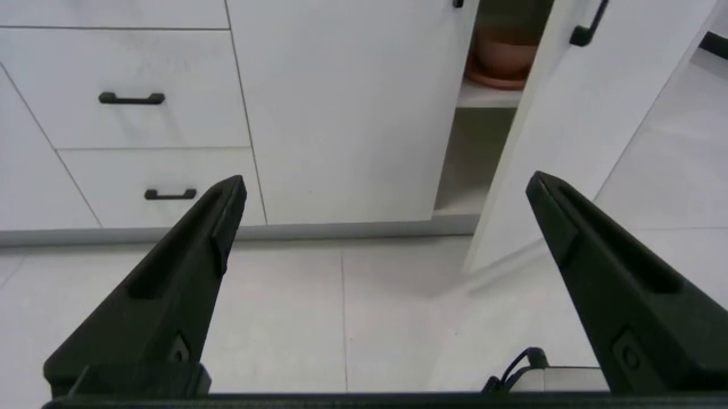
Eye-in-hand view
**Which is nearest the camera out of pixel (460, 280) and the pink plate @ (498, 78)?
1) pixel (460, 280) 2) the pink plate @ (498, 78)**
2) the pink plate @ (498, 78)

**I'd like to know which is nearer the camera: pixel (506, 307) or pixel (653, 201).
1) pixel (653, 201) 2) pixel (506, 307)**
2) pixel (506, 307)

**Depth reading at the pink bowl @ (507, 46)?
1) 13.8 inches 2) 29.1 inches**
2) 29.1 inches

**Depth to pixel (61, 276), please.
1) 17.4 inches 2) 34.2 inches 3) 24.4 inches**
2) 34.2 inches

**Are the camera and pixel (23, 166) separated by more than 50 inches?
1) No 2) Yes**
1) No

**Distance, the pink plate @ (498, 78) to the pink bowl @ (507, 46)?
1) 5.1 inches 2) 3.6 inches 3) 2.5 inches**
3) 2.5 inches

